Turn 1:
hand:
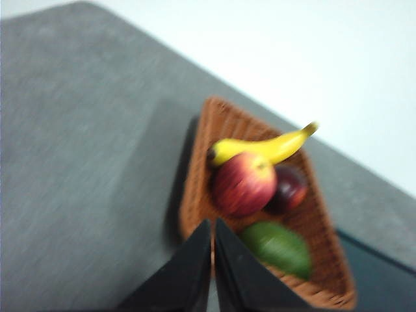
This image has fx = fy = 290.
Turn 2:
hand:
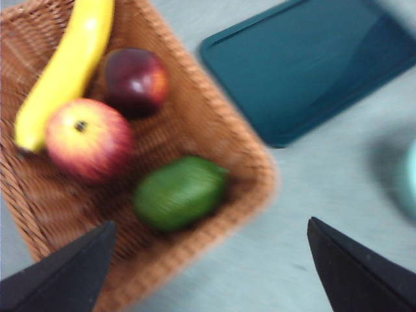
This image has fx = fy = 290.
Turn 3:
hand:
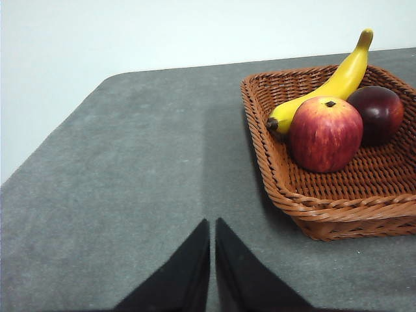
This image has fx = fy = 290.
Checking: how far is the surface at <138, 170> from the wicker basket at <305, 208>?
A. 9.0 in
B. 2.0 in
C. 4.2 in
A
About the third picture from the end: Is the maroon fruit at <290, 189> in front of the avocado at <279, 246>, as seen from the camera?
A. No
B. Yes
A
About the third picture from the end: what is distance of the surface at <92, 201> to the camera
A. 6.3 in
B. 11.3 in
B
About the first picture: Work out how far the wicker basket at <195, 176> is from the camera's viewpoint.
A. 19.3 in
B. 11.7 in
B
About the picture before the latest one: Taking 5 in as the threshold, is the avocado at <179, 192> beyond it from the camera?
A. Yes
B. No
A
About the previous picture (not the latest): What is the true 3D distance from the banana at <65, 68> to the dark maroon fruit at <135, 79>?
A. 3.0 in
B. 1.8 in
A
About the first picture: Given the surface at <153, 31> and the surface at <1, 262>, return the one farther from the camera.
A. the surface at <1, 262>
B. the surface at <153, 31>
B
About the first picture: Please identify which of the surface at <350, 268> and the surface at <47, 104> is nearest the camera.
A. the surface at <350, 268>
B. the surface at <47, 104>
B
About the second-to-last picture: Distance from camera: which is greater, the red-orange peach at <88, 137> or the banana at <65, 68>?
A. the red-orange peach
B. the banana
B
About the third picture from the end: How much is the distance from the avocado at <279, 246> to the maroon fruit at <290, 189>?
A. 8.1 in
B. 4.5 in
B
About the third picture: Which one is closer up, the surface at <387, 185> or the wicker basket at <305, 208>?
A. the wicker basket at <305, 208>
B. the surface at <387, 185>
A
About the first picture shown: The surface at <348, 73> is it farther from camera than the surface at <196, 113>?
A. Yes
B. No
A
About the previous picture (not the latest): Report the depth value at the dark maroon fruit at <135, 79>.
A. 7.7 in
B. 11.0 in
B
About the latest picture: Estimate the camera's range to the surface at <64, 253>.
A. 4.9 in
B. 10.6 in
B
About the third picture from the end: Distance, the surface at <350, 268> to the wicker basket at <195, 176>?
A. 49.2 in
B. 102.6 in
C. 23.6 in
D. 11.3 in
D
